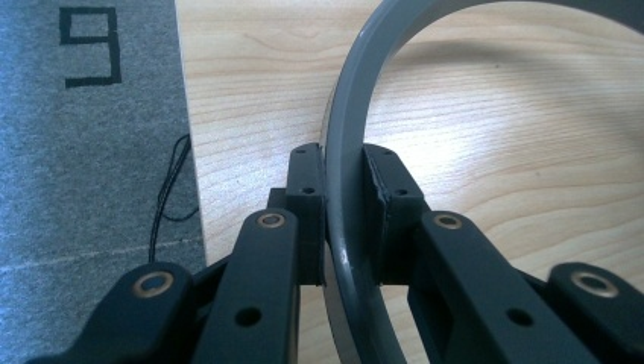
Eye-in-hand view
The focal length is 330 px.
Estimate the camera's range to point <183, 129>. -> 78.3 centimetres
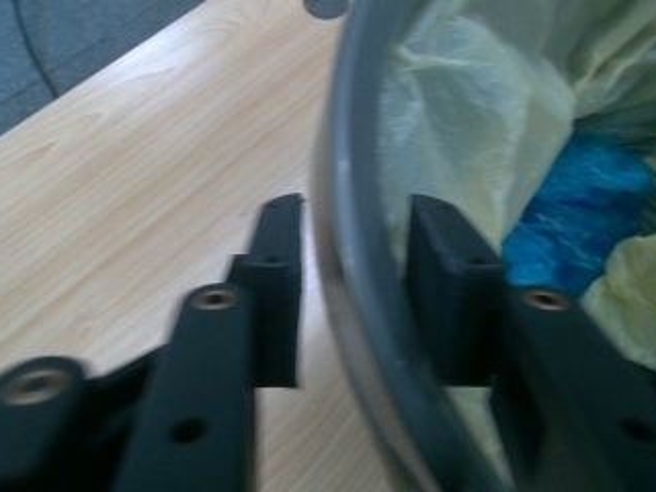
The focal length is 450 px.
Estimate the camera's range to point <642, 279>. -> 21.4 centimetres
